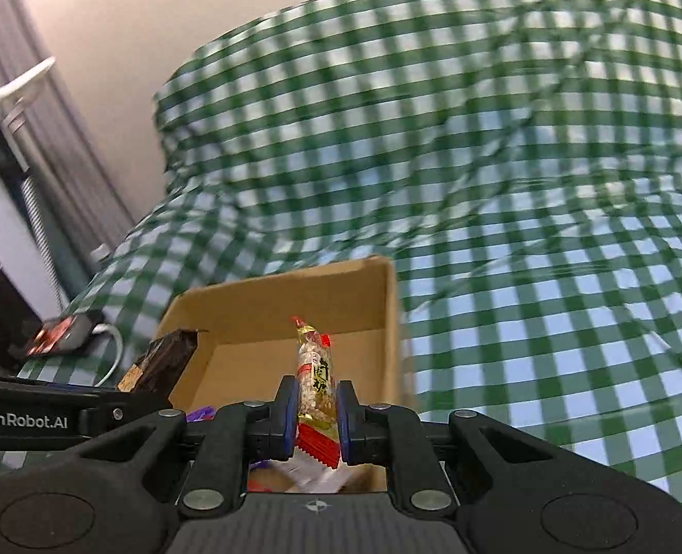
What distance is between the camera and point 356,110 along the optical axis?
639mm

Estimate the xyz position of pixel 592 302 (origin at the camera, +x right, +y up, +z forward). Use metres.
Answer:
(0.325, -0.028, 0.419)

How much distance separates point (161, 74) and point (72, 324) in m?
0.70

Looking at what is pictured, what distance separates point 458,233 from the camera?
24.33 inches

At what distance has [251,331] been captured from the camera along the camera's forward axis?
1.676 ft

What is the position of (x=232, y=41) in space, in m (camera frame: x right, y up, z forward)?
(-0.203, 0.464, 0.634)

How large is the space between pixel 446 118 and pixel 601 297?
38.2 cm

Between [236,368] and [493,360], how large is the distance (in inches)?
12.89

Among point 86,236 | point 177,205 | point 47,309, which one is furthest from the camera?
point 47,309

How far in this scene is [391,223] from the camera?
682 mm

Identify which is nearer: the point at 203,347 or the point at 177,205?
the point at 203,347

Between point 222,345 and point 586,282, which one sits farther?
point 222,345

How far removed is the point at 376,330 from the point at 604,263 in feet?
1.12

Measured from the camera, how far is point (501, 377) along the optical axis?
395 millimetres

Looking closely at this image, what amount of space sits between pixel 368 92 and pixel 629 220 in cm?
48.9

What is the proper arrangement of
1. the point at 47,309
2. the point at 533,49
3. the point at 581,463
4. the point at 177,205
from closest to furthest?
the point at 581,463
the point at 533,49
the point at 177,205
the point at 47,309

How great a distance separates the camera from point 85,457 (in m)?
0.06

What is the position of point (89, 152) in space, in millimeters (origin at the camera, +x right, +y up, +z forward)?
(-735, 381, 925)

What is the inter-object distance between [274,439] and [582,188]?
67.9 centimetres

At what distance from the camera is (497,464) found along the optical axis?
64 millimetres

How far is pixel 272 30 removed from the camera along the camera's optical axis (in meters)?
0.60

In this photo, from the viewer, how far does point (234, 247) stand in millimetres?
697
